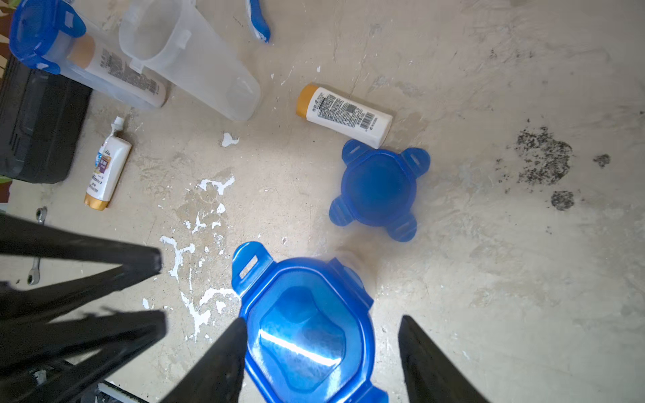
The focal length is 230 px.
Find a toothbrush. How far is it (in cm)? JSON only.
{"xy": [258, 21], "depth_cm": 33.5}
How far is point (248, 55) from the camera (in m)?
0.353
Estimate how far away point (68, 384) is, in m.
0.083
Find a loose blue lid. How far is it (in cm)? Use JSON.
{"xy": [378, 189], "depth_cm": 26.7}
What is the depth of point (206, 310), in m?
0.324
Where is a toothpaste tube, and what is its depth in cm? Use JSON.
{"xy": [107, 142], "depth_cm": 39.3}
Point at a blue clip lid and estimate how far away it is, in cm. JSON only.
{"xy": [307, 331], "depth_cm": 13.2}
